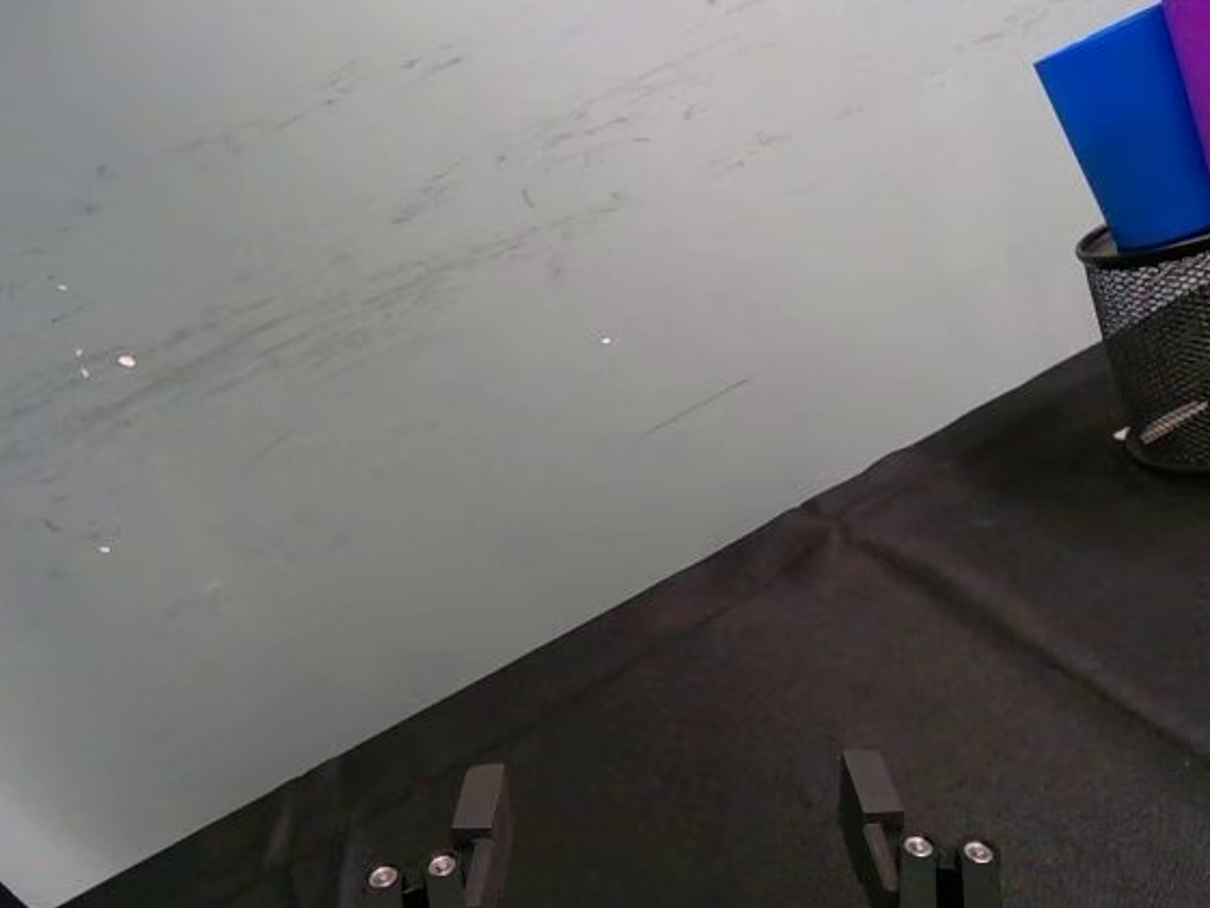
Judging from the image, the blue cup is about 8 centimetres long.
